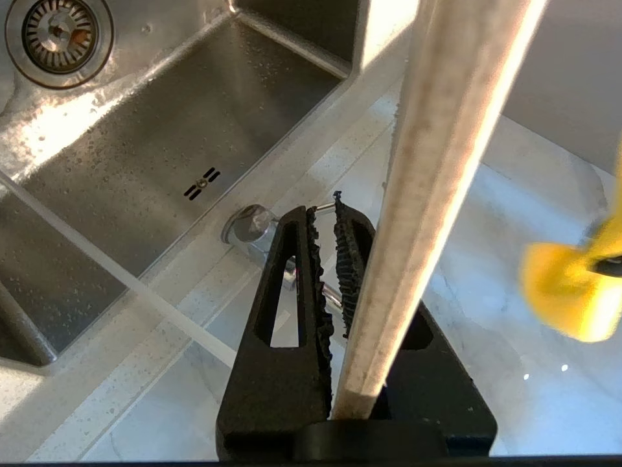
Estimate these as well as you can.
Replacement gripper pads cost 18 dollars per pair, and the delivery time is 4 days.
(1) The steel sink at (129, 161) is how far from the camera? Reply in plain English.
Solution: Somewhere near 19.4 inches.
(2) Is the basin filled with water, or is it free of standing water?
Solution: Free of standing water
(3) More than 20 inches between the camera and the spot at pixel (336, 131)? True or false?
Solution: True
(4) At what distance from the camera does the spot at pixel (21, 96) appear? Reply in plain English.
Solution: The camera is 16.6 inches from the spot at pixel (21, 96).
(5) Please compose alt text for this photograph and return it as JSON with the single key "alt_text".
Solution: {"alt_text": "A wrist-camera view of black gripper jaws and a long, pale bar above a light countertop, beside a metal sink, with a blurred yellow object at the right."}
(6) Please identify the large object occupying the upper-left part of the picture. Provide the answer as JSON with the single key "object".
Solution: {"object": "stainless steel sink"}
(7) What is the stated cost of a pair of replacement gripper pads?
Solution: The stated cost is 18 dollars per pair.
